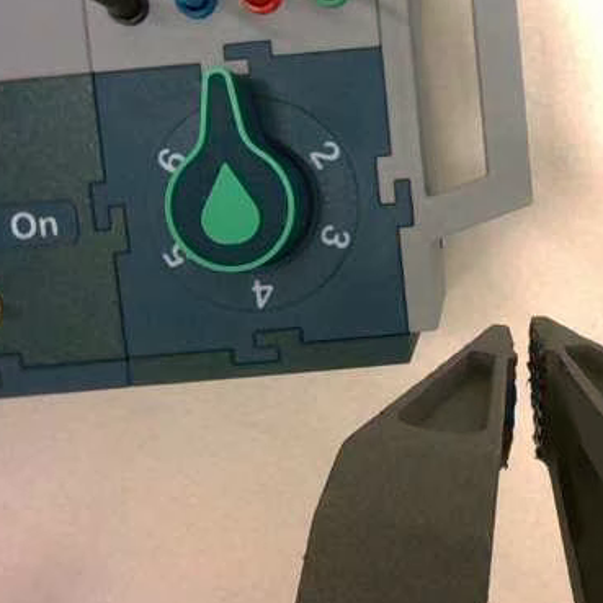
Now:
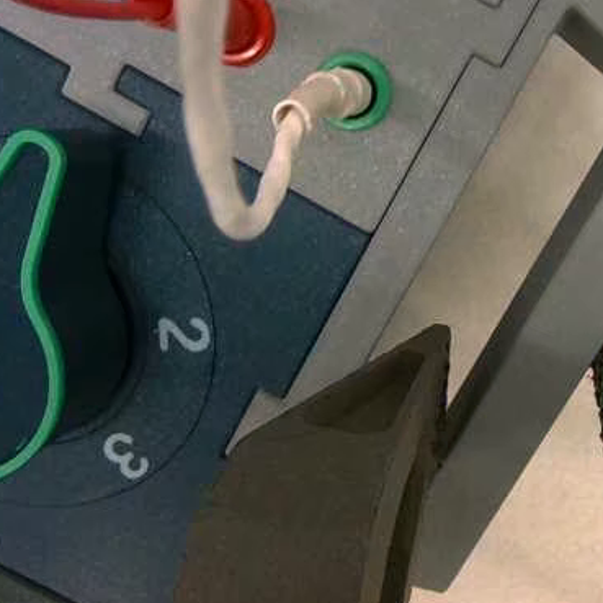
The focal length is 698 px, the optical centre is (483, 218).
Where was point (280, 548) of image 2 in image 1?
on the gripper
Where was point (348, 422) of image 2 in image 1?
on the gripper
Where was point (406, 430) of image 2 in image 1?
on the gripper
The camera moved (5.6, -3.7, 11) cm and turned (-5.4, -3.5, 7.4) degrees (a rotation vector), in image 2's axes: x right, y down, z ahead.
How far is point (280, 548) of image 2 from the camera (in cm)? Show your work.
Same point in image 1: it moves with the camera, so can't triangulate
Estimated depth ≈ 6.9 cm
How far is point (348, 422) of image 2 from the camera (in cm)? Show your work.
Same point in image 1: it moves with the camera, so can't triangulate
Estimated depth ≈ 8.9 cm
